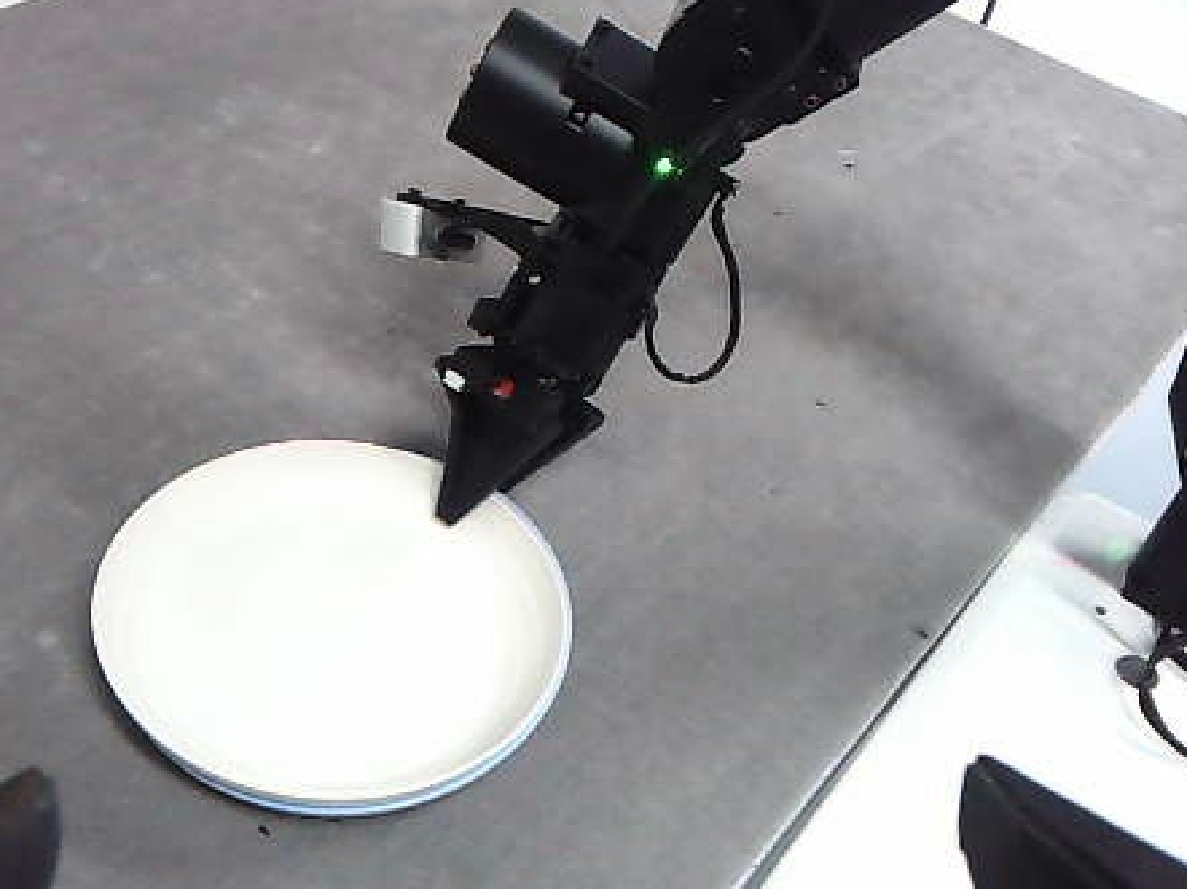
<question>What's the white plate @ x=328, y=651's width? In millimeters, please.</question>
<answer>208</answer>
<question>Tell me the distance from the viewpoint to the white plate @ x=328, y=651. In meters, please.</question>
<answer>0.540</answer>
